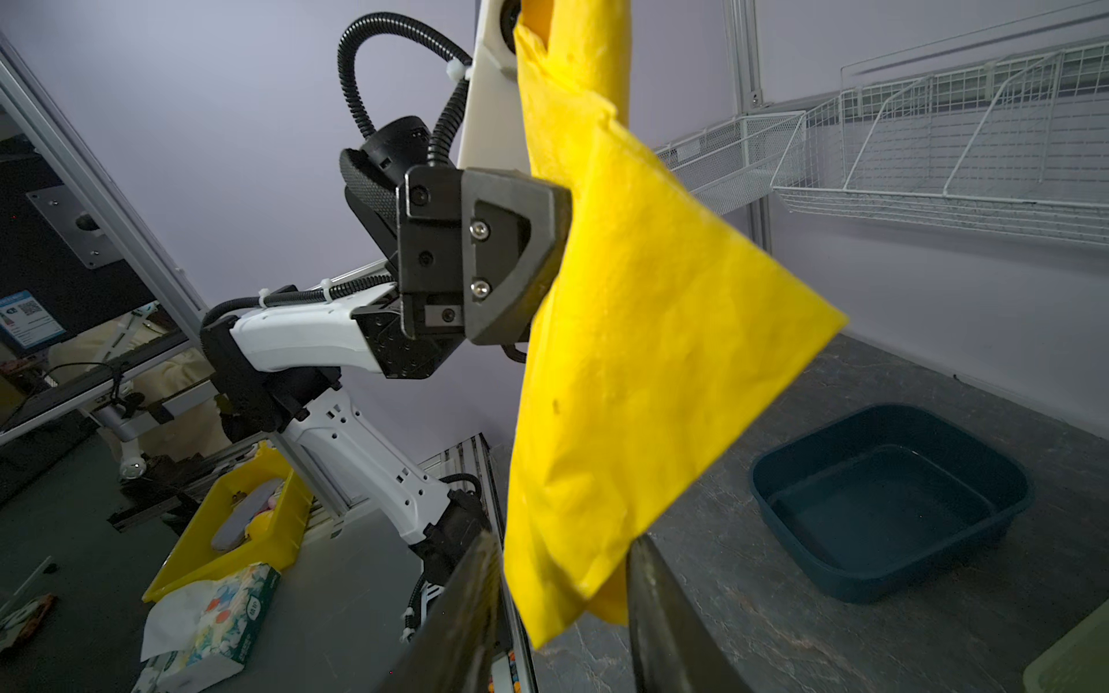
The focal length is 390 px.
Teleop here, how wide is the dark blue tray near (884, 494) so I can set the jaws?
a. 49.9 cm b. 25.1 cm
b
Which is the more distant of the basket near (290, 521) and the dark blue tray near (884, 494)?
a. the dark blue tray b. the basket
b
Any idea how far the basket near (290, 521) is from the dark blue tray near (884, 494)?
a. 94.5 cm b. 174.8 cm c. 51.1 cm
a
